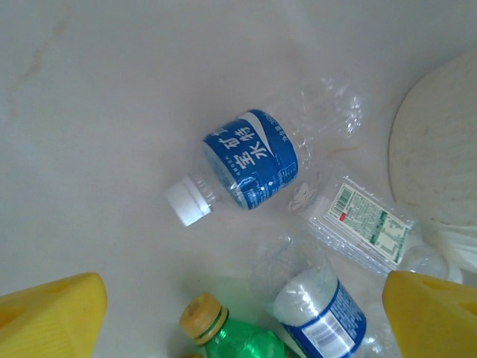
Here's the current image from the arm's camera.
Q1. the move, not forward, that aims the claw at the green bottle @ (x=226, y=337)?
(A) left by 11 mm and down by 111 mm (B) left by 11 mm and up by 111 mm
A1. A

Q2. Is the white-green label @ (x=353, y=210) sitting left or right of the fingertips?
(A) right (B) left
A2. A

Q3. How far is the blue label @ (x=252, y=145) from my fingertips?
(A) 493 mm (B) 233 mm (C) 110 mm (D) 52 mm
A3. C

Q4. What's the camera's distance to the white-green label @ (x=353, y=210)?
(A) 355 mm (B) 205 mm
A4. B

